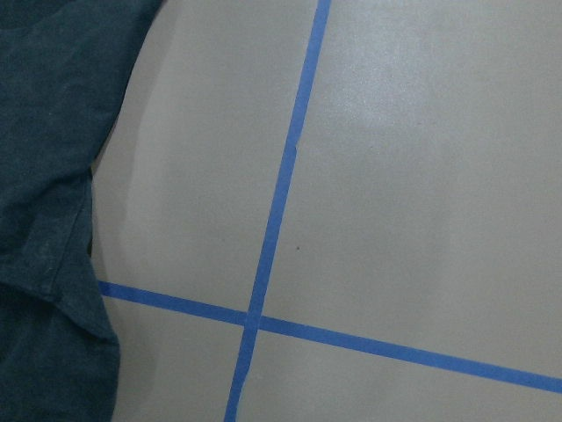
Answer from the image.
Question: Tell me the distance from the viewpoint to point column 255, row 53.
Answer: 31.3 cm

Question: What's the depth of point column 204, row 216 in this frame?
Answer: 30.0 cm

Question: Tell me how far into the scene point column 412, row 337 sits, measured from the camera.
Answer: 28.9 cm

Question: Please tell me the depth of point column 184, row 188 as seen from the camera.
Answer: 30.2 cm

